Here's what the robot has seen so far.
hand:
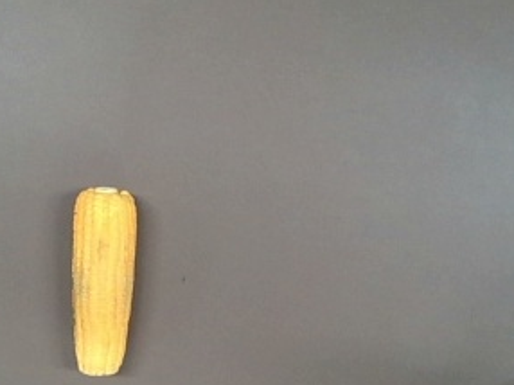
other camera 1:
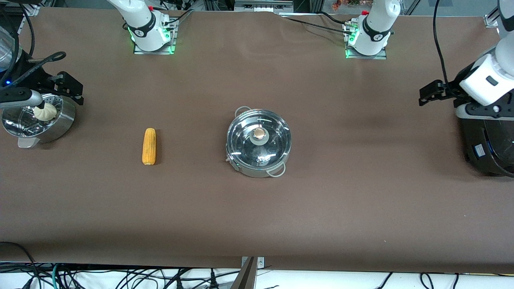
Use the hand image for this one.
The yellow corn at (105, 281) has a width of 4.9 centimeters.
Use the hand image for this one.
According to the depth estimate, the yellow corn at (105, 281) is 55.6 centimeters from the camera.
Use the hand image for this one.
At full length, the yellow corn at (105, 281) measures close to 15.4 centimeters.
